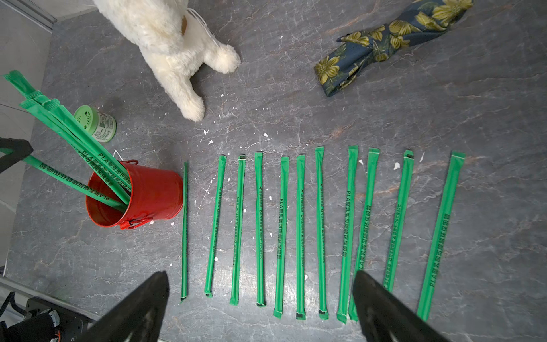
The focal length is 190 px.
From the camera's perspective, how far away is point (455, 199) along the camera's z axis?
0.842 ft

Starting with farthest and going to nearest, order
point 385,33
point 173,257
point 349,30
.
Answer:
point 173,257
point 349,30
point 385,33

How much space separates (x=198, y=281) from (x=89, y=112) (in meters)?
0.404

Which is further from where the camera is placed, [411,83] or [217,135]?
[217,135]

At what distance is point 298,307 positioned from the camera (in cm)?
29.3

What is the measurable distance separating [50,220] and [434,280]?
79.6 cm

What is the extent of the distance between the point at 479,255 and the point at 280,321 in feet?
0.924

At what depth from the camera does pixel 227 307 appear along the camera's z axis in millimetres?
326

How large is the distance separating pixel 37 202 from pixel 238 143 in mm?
585

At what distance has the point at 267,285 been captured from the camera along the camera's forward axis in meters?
0.312

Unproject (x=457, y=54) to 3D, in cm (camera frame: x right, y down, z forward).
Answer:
(28.0, -15.7, 27.5)

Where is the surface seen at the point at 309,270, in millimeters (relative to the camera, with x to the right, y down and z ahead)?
(72, 143, 297)

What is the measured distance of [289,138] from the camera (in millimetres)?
331

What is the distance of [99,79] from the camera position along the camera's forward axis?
19.32 inches

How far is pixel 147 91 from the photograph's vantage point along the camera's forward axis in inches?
17.23

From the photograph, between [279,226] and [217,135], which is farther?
[217,135]

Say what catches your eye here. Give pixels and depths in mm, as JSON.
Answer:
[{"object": "red can", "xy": [154, 192], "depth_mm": 312}]

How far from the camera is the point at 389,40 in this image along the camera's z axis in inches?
10.57
